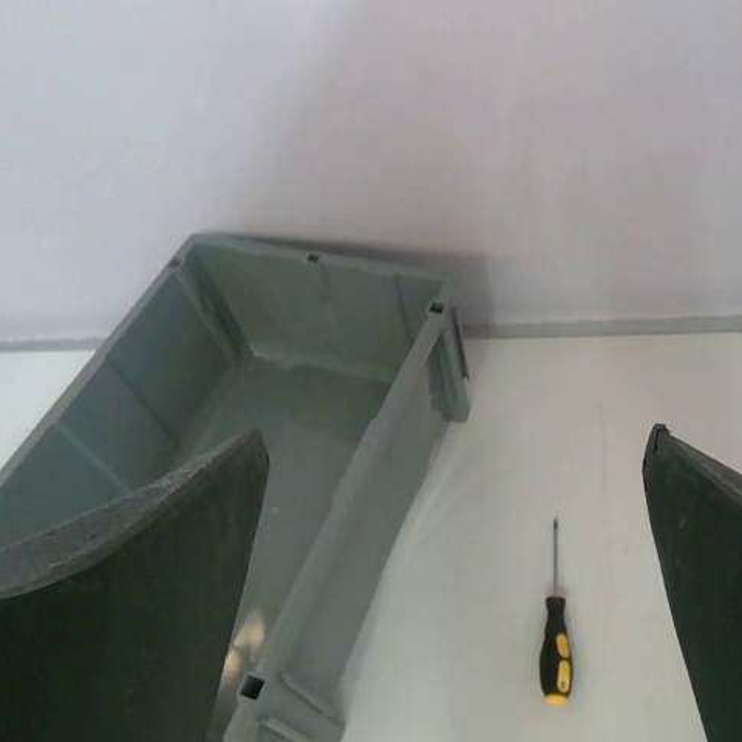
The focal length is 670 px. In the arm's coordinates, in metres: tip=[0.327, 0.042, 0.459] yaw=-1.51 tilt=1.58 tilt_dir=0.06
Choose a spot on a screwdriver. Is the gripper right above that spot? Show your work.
Screwdriver: at (557, 653)
Spot straight below the gripper: below the image
Gap right in the image: about 0.025 m
Gap up in the image: about 0.080 m
Image right, in the arm's axes = (cos(yaw), sin(yaw)) = (cos(-1.51), sin(-1.51)) = (0.061, -0.998)
Image up, in the arm's axes = (-sin(yaw), cos(yaw)) = (0.998, 0.061)
Move = gap right * image right + gap up * image up = 0.025 * (0.061, -0.998) + 0.080 * (0.998, 0.061) = (0.081, -0.020) m
Target = tip + move = (0.327, 0.042) + (0.081, -0.020) = (0.408, 0.022) m
Distance to move = sqrt(0.081^2 + (-0.020)^2) = 0.083 m
Lined up (within 0.02 m)? 0.083 >= 0.02, so no
